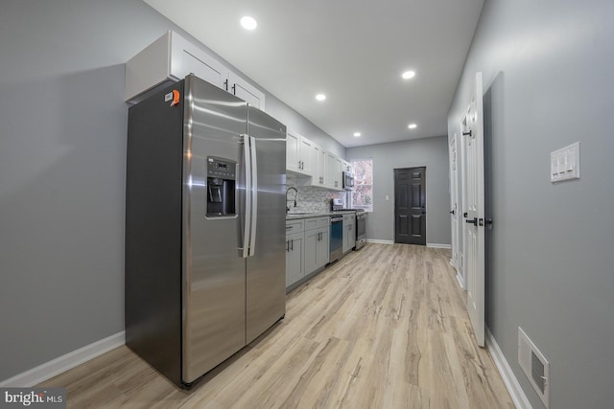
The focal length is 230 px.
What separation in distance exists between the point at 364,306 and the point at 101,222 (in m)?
2.51

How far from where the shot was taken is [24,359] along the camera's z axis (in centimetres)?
137

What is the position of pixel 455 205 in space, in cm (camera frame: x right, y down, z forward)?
(232, 2, 357)

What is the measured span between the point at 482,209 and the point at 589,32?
118 cm

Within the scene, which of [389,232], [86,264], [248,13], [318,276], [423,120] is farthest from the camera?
[389,232]

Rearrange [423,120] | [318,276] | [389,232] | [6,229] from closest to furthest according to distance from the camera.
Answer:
[6,229]
[318,276]
[423,120]
[389,232]

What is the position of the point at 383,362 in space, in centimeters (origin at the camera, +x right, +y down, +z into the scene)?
(54, 112, 161)

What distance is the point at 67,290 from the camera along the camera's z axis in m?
1.56

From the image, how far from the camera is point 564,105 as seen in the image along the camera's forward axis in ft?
2.94

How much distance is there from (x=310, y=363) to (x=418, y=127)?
525cm

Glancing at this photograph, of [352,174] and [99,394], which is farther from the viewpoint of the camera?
[352,174]

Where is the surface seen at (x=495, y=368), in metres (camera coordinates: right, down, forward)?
(1.28, 1.11, 1.54)

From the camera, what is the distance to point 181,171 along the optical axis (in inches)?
54.1

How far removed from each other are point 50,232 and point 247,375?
1.59 meters

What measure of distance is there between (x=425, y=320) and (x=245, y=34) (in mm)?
3344

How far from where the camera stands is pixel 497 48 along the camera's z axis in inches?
64.1

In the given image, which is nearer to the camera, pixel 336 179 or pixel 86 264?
pixel 86 264

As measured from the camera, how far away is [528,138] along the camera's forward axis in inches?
46.5

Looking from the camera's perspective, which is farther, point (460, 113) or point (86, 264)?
point (460, 113)

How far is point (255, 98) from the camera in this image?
2.52m

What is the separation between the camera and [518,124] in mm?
1290

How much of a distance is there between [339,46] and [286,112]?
170 cm

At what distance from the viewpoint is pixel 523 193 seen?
4.08 ft
